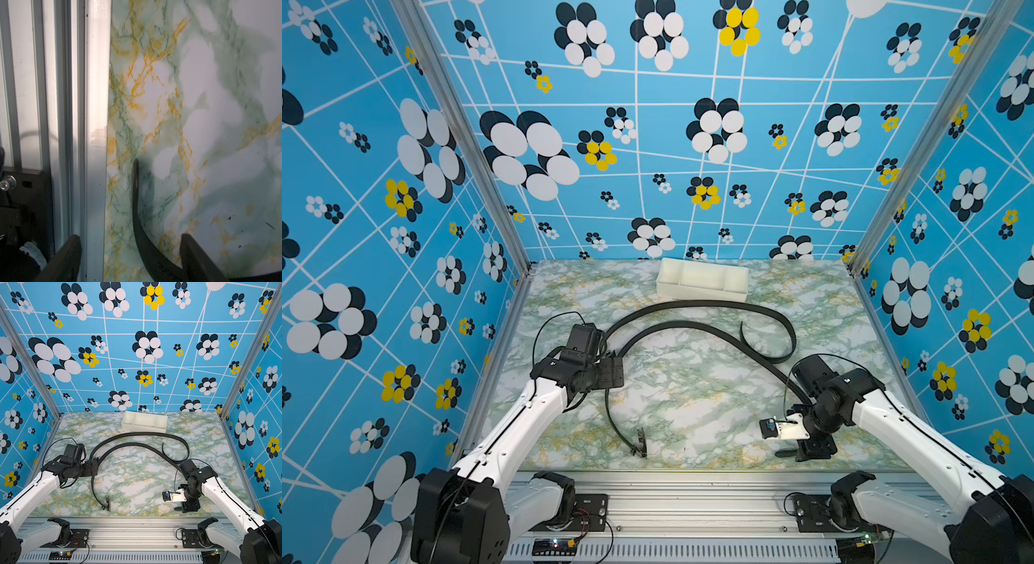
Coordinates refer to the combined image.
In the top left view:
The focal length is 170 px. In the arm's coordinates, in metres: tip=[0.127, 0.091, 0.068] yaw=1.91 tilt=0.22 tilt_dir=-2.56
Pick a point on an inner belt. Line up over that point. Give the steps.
Inner belt: at (135, 209)
Going straight down, the gripper lands at: (128, 192)
Gap right in the picture ~ 0.006 m
Gap up in the picture ~ -0.013 m
Picture right, in the arm's axes = (cos(yaw), sin(yaw)) = (cos(1.91), sin(1.91)) = (-0.333, 0.943)
Picture up, in the arm's axes = (-sin(yaw), cos(yaw)) = (-0.943, -0.333)
Move = gap right * picture right + gap up * picture up = 0.006 * (-0.333, 0.943) + (-0.013) * (-0.943, -0.333) = (0.010, 0.010) m
Goal = tip + move = (0.127, 0.091) + (0.010, 0.010) = (0.137, 0.101) m
Length of the move = sqrt(0.010**2 + 0.010**2) = 0.014 m
Lined up to begin with (within 0.02 m)? 0.014 < 0.02, so yes
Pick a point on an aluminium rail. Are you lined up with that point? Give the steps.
Aluminium rail: at (58, 104)
Going straight down, the gripper lands at: (128, 192)
Gap right in the picture ~ -0.060 m
Gap up in the picture ~ 0.071 m
Picture right, in the arm's axes = (cos(yaw), sin(yaw)) = (cos(1.91), sin(1.91)) = (-0.333, 0.943)
Picture up, in the arm's axes = (-sin(yaw), cos(yaw)) = (-0.943, -0.333)
Move = gap right * picture right + gap up * picture up = -0.060 * (-0.333, 0.943) + 0.071 * (-0.943, -0.333) = (-0.047, -0.080) m
Goal = tip + move = (0.127, 0.091) + (-0.047, -0.080) = (0.080, 0.011) m
Length of the move = sqrt((-0.047)**2 + (-0.080)**2) = 0.093 m
Lined up (within 0.02 m)? 0.093 >= 0.02, so no
